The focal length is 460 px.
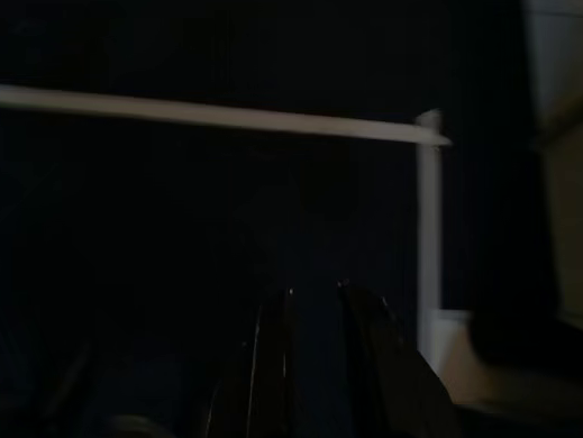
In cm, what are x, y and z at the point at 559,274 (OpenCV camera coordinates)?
(40.4, 8.3, 69.3)

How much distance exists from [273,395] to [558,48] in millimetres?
947

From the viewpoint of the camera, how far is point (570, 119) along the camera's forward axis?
674mm

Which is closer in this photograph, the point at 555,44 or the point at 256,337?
the point at 256,337

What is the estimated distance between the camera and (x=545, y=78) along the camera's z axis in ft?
2.605

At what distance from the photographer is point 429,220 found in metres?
0.689

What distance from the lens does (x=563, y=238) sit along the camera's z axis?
707 millimetres

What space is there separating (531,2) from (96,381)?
96.1 cm

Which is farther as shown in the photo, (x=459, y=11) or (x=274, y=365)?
(x=459, y=11)

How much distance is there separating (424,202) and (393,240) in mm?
78

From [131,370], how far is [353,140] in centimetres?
46.5

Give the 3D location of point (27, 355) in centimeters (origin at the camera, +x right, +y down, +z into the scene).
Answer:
(-36.0, 18.6, 60.8)

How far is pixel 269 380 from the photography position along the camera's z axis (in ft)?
0.242

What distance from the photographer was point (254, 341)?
0.268 ft

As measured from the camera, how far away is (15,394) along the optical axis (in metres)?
0.593

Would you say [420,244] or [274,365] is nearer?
[274,365]

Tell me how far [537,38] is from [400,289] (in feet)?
1.749

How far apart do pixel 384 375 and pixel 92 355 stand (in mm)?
629

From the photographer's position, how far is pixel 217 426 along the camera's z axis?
2.62 inches

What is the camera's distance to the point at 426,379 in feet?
0.244

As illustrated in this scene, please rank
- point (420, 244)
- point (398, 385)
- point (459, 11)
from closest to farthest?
point (398, 385) → point (420, 244) → point (459, 11)

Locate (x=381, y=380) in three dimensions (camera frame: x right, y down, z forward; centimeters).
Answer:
(1.4, 2.6, 7.3)

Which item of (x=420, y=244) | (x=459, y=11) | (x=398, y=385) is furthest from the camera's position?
(x=459, y=11)
